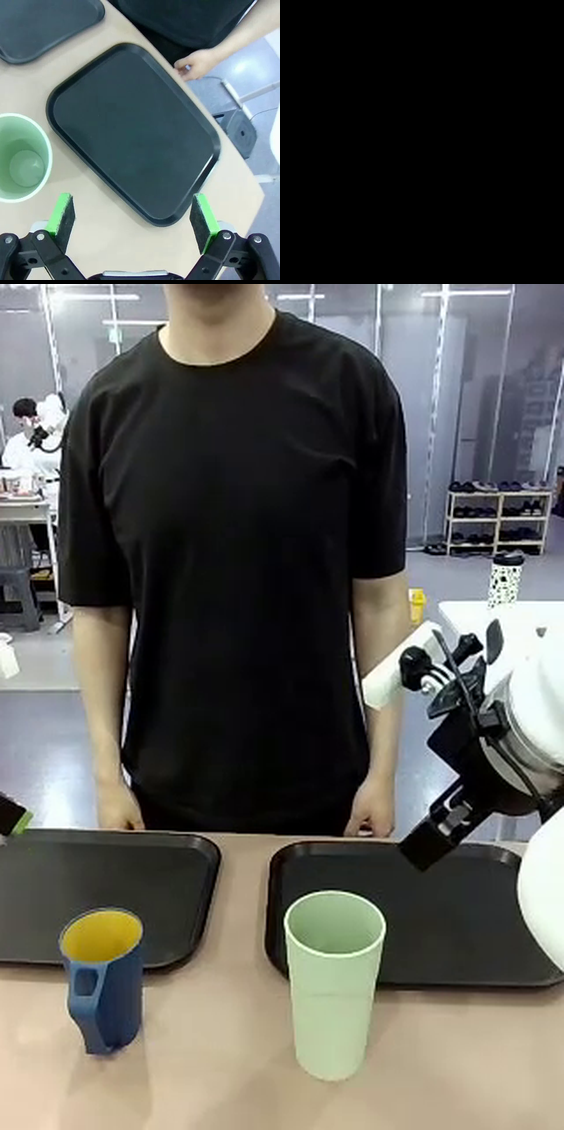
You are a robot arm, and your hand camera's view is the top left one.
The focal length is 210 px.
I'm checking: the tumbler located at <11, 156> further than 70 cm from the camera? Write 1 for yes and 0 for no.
0
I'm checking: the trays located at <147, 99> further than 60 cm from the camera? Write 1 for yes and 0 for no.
0
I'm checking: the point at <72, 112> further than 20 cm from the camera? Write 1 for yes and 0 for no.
1
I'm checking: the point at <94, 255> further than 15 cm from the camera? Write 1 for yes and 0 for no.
1
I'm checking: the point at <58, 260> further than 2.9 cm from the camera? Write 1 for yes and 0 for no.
1
